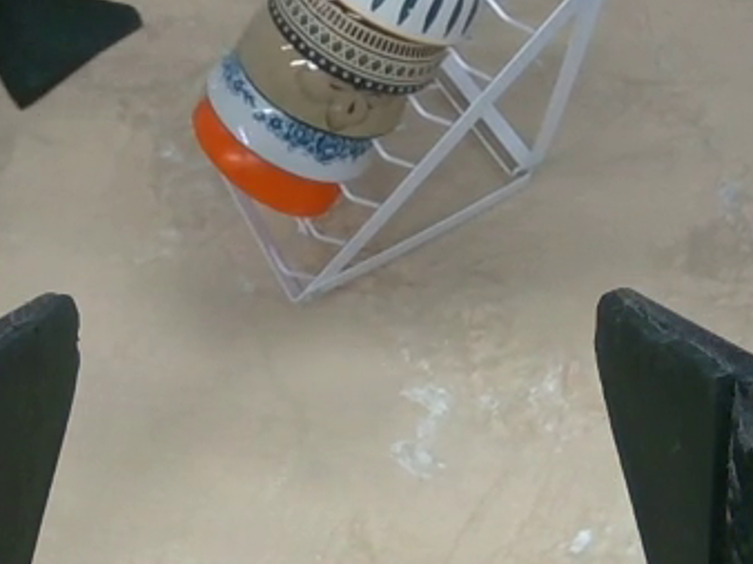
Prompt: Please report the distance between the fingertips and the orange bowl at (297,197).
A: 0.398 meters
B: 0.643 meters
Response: A

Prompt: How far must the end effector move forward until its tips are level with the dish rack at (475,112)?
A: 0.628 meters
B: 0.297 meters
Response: B

